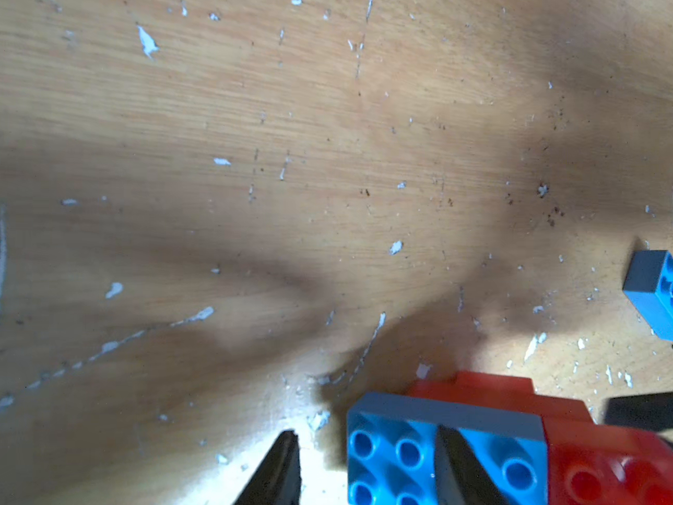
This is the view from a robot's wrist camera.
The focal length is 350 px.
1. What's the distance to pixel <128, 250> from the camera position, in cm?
Estimated at 10.9cm.
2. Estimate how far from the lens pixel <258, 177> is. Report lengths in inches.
It's roughly 4.9in from the lens.
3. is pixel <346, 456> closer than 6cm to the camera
Nope
